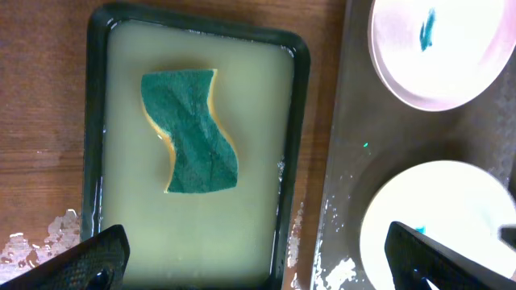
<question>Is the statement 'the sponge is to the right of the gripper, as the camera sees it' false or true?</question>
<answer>false</answer>
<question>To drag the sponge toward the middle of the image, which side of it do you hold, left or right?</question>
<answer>right</answer>
